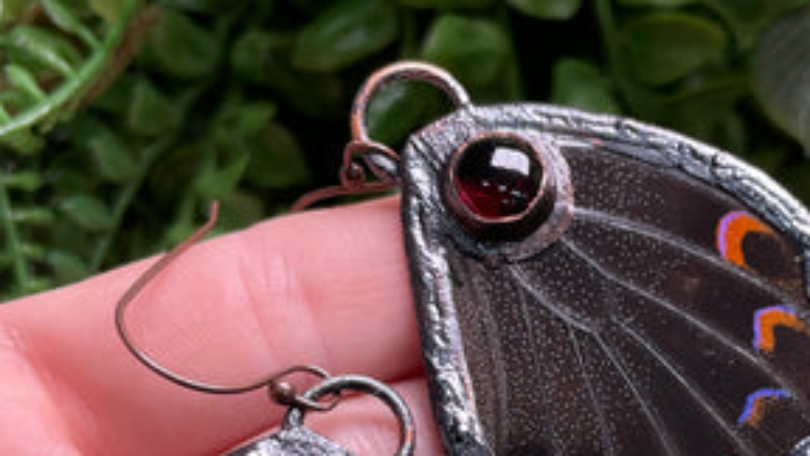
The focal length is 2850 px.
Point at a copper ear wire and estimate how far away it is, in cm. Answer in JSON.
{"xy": [184, 378], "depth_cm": 23.6}
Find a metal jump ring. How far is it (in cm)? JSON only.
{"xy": [352, 387], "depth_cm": 23.3}
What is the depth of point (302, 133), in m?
0.293
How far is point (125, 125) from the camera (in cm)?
27.6
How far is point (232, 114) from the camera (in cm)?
27.5
